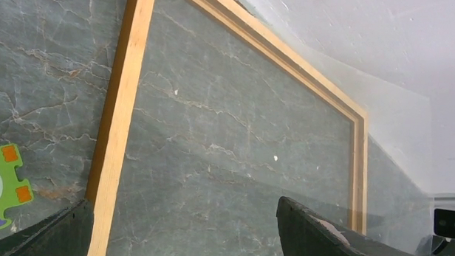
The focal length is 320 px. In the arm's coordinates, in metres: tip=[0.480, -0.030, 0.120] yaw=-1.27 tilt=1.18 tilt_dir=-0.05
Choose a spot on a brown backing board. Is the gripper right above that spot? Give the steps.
Brown backing board: pixel (112, 133)
Going straight down, the gripper lands at: (90, 211)
Error right in the picture ~ 0.009 m
Error up in the picture ~ 0.056 m
Picture right, in the arm's axes = (cos(yaw), sin(yaw)) = (cos(-1.27), sin(-1.27)) = (0.296, -0.955)
Picture up, in the arm's axes = (-sin(yaw), cos(yaw)) = (0.955, 0.296)
Move = error right * picture right + error up * picture up = 0.009 * (0.296, -0.955) + 0.056 * (0.955, 0.296) = (0.056, 0.008) m
Goal = tip + move = (0.480, -0.030) + (0.056, 0.008) = (0.536, -0.022) m
Length of the move = sqrt(0.056**2 + 0.008**2) = 0.057 m
Lined up (within 0.02 m)? 0.057 >= 0.02, so no
